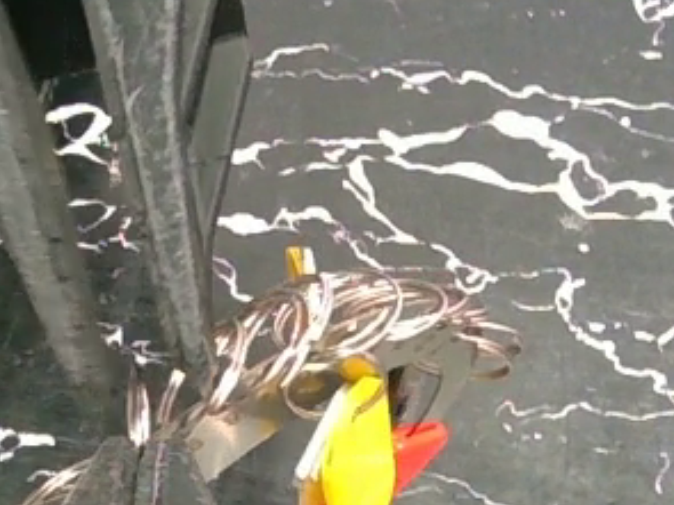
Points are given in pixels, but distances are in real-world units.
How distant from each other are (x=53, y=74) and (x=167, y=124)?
6.3 centimetres

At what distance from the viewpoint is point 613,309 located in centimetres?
34.3

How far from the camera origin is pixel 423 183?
37.2 centimetres

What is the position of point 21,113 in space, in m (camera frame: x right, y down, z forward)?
(-0.046, -0.020, 0.142)

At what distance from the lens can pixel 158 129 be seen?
0.141 m

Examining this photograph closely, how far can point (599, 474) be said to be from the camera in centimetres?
30.8

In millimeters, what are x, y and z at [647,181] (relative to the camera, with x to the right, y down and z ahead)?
(108, -24, 374)

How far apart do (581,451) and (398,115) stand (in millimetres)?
147

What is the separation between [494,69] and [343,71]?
0.191ft

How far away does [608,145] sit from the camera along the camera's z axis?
38.4 centimetres

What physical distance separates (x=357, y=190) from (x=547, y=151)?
7.1cm

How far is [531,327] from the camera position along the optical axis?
1.108 feet

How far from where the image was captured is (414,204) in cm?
36.7

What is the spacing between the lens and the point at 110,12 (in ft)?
0.451

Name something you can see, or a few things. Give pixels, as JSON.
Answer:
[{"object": "yellow tag", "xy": [359, 444]}]
